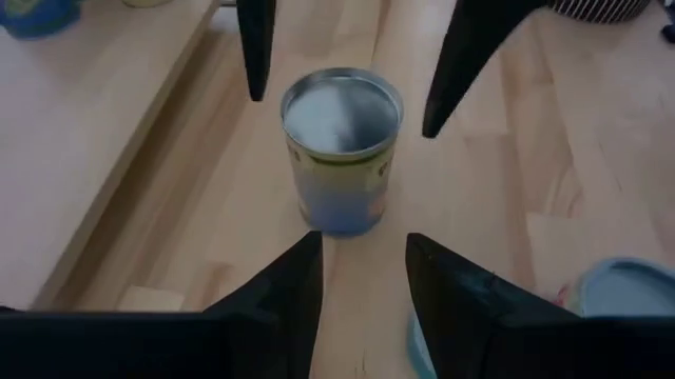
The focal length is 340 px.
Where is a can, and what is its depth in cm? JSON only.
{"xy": [341, 104], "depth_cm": 18.4}
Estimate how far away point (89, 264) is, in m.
0.241
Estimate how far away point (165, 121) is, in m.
0.317
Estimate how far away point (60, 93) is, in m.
0.271
